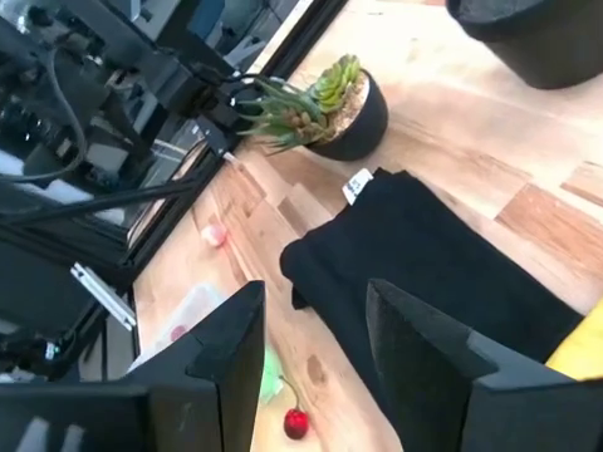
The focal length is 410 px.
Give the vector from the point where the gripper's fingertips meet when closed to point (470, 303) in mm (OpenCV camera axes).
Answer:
(113, 36, 182)

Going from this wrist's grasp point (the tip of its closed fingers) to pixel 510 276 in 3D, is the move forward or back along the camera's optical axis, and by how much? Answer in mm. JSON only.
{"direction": "forward", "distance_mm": 174}

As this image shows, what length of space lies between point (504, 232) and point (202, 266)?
421 mm

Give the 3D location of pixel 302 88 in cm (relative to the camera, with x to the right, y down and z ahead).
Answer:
(0.0, -21.6, 64.1)

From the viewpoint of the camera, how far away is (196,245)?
646 mm

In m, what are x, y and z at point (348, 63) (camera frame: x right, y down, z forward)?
(0.048, -0.167, 0.421)

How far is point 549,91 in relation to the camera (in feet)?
1.112

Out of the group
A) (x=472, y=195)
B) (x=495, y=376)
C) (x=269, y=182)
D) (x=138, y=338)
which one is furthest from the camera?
(x=138, y=338)

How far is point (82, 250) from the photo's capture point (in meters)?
0.695

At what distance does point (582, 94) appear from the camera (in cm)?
31.8

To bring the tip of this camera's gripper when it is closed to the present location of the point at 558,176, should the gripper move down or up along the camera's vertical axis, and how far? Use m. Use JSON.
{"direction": "up", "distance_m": 0.055}

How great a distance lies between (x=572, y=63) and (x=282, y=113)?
24.8 cm

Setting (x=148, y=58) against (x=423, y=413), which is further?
(x=148, y=58)

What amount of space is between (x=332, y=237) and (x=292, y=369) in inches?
5.25

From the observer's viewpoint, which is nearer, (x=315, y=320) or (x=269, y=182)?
(x=315, y=320)

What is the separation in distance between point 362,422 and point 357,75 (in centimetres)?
32.6

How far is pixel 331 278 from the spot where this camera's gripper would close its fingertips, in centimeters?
27.7

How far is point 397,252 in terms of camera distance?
35.4 centimetres

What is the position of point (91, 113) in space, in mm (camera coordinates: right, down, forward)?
(-215, -115, 405)

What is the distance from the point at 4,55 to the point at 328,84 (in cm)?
30.2

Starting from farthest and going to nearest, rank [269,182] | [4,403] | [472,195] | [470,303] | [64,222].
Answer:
[64,222] → [269,182] → [472,195] → [470,303] → [4,403]

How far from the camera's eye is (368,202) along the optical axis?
409 millimetres

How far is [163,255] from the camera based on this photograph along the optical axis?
71.4 centimetres

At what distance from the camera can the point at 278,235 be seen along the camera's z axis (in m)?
0.507

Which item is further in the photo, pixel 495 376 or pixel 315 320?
pixel 315 320

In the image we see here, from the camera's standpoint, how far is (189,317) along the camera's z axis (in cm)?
42.3
